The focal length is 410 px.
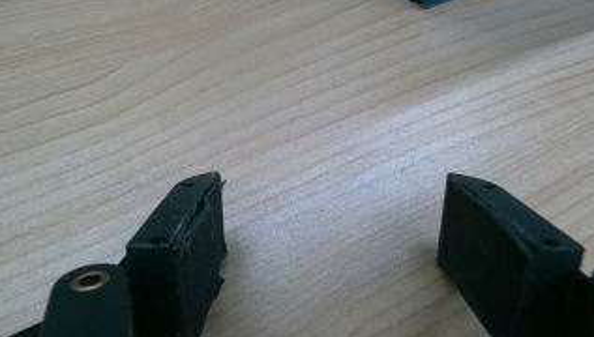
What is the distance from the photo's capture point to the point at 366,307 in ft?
0.328

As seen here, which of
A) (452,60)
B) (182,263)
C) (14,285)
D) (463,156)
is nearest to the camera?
(182,263)

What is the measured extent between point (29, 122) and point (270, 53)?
0.272 ft

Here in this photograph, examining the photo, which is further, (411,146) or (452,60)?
(452,60)

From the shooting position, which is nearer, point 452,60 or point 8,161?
point 8,161

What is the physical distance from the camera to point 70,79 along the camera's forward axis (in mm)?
140

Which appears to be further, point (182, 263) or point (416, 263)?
point (416, 263)

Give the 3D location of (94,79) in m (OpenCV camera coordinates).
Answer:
(-0.070, -0.031, 0.139)

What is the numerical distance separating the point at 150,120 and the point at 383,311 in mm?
90

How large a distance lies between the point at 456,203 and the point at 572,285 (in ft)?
0.086

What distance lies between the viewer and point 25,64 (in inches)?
5.63

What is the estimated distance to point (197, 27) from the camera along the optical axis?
154mm

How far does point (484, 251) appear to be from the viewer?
0.244ft

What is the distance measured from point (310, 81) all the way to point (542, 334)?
10.1 cm

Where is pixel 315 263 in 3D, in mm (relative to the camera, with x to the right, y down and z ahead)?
(5, 25, 106)

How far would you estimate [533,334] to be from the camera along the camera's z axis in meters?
0.064

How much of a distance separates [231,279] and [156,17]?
0.356 feet

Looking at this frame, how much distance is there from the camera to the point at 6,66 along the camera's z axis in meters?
0.143

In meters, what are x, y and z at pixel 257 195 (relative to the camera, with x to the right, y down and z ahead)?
(-0.011, 0.008, 0.116)

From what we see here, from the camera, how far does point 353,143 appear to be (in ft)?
0.414

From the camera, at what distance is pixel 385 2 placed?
16.3 cm

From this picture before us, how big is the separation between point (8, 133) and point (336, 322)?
116mm

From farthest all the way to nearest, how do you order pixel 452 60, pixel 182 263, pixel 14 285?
pixel 452 60 → pixel 14 285 → pixel 182 263
